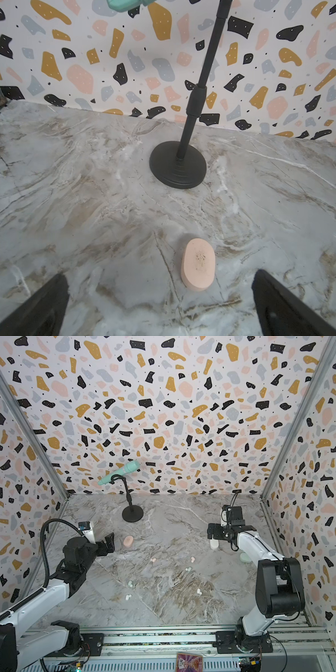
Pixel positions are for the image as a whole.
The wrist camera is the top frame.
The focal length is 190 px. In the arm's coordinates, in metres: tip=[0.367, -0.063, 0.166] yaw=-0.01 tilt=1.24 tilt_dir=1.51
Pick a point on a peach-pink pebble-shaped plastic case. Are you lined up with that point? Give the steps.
Peach-pink pebble-shaped plastic case: pixel (197, 263)
Going straight down, the gripper lands at: (134, 333)
Gap right in the image: about 0.071 m
Gap up in the image: about 0.063 m
Image right, in the arm's axes = (cos(yaw), sin(yaw)) = (cos(-0.01), sin(-0.01)) = (1.000, -0.010)
Image up, in the arm's axes = (-sin(yaw), cos(yaw)) = (0.010, 1.000)
Move = gap right * image right + gap up * image up = 0.071 * (1.000, -0.010) + 0.063 * (0.010, 1.000) = (0.072, 0.062) m
Goal = tip + move = (0.367, -0.063) + (0.072, 0.062) = (0.439, -0.001) m
Length of the move = sqrt(0.072^2 + 0.062^2) = 0.095 m
Lined up (within 0.02 m)? 0.095 >= 0.02, so no
